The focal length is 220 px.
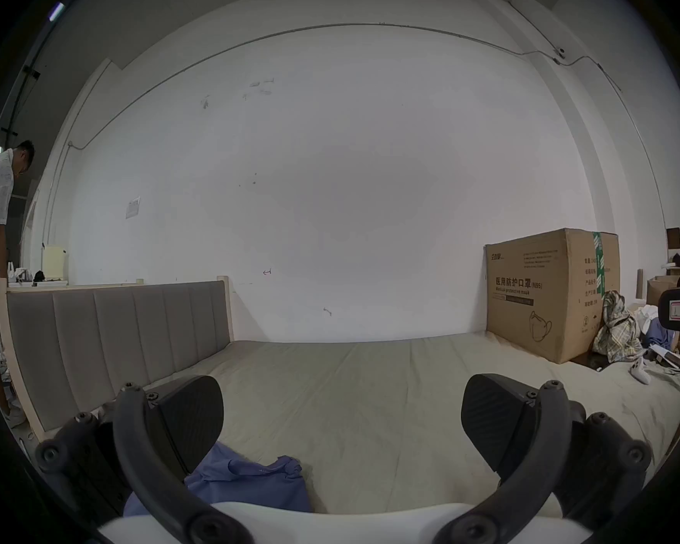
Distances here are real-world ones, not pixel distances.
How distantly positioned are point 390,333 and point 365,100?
1474 mm

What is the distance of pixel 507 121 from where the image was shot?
3.420ft

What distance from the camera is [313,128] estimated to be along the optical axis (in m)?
1.175

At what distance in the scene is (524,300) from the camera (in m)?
0.750

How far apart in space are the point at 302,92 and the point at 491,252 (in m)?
1.612

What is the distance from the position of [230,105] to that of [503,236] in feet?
7.078

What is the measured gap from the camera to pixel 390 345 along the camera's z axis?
102.6 cm

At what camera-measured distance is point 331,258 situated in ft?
3.828

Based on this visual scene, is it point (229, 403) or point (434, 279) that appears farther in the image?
point (434, 279)

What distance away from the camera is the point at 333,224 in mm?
1165

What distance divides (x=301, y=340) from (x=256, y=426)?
75.5 cm

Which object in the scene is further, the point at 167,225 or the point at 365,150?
the point at 167,225

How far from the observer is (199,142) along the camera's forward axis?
125.1 cm

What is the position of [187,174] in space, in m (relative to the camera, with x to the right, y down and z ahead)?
(-1.134, -0.714, 1.257)

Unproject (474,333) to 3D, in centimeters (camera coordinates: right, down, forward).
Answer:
(75.0, 34.7, 103.7)

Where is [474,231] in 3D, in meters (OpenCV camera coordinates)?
(0.775, -0.231, 1.096)

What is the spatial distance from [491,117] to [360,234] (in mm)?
1346

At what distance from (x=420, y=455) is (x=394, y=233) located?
101.3 cm

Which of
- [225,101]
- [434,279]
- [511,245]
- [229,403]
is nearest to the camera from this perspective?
[229,403]

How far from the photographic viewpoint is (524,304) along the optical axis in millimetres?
750

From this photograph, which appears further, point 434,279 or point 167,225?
point 167,225

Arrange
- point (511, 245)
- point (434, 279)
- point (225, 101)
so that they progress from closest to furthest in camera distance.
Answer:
1. point (511, 245)
2. point (434, 279)
3. point (225, 101)

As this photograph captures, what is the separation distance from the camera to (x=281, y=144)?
119.2 centimetres
